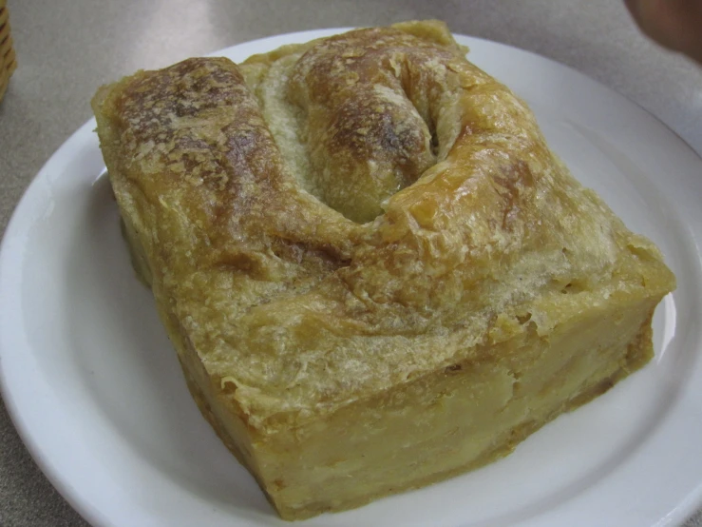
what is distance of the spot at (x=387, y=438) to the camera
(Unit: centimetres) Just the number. 22.2
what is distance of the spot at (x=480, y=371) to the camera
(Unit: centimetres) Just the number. 22.2
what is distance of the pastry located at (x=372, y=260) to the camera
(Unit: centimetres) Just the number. 22.2
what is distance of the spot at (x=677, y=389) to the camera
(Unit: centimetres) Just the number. 24.7
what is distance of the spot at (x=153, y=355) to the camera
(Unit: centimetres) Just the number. 26.1
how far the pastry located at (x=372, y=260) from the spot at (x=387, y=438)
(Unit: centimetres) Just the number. 3.8
